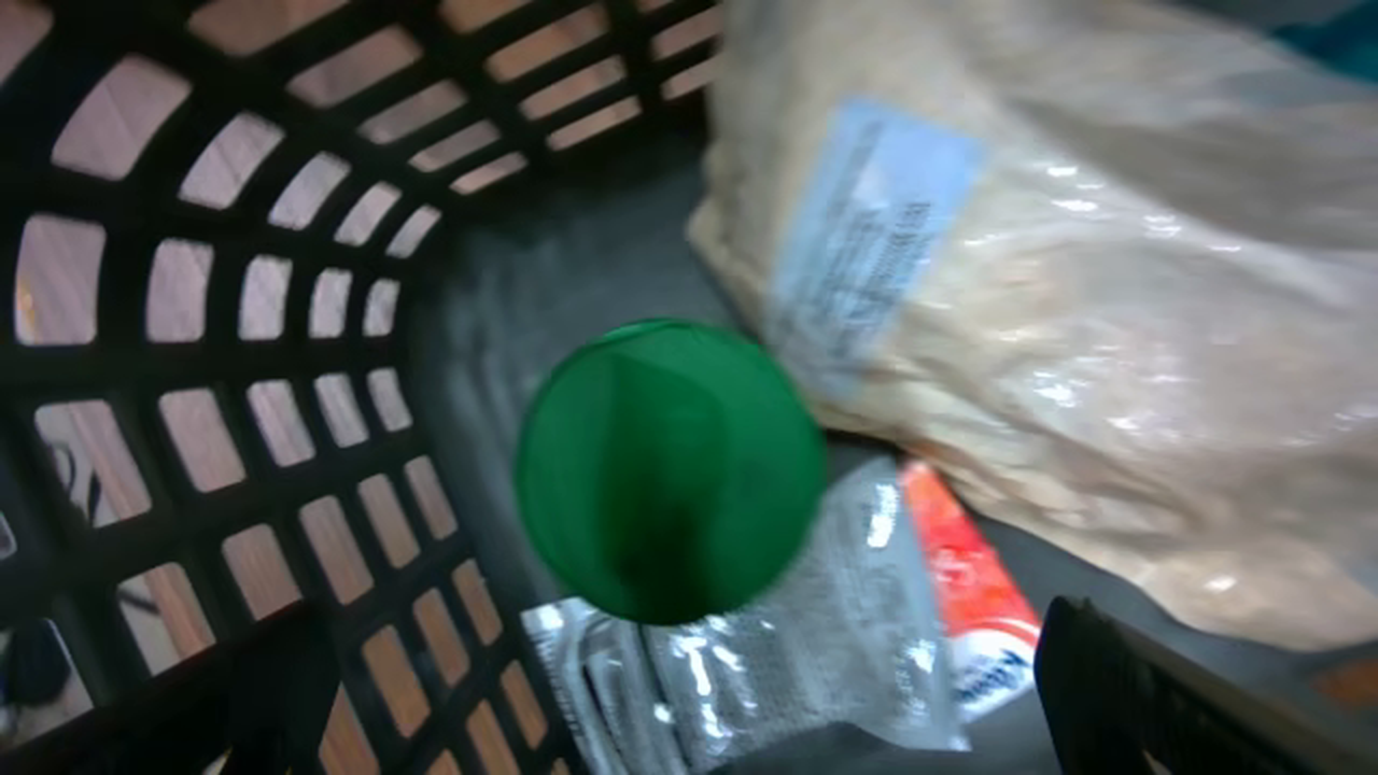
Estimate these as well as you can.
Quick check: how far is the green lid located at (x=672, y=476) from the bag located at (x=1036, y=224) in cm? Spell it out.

Nine centimetres.

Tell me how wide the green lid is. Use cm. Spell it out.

Six centimetres.

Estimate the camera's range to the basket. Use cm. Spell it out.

Fourteen centimetres.

